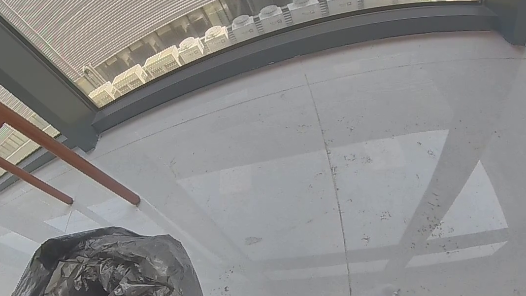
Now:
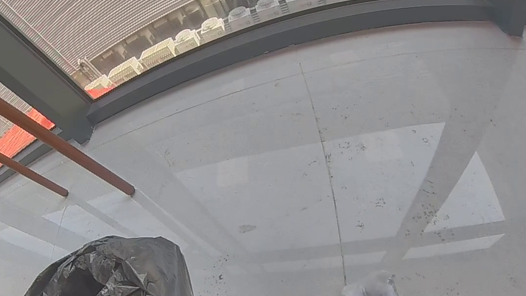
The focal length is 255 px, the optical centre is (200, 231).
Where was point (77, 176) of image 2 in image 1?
[82, 184]
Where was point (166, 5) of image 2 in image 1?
[170, 13]
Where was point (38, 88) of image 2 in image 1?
[44, 96]
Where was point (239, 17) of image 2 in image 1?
[242, 25]
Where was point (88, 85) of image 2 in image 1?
[92, 91]
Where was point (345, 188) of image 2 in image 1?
[351, 200]
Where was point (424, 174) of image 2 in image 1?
[429, 187]
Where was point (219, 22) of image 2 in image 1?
[223, 30]
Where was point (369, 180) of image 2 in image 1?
[375, 193]
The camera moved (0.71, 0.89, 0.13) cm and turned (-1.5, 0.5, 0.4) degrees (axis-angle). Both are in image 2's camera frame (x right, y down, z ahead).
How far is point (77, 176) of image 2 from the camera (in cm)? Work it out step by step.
In image 1: (82, 184)
Lens distortion: too large to triangulate
Depth ≈ 85.4 cm
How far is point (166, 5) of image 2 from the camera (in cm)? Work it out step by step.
In image 1: (170, 13)
Lens distortion: too large to triangulate
Depth ≈ 59.5 cm
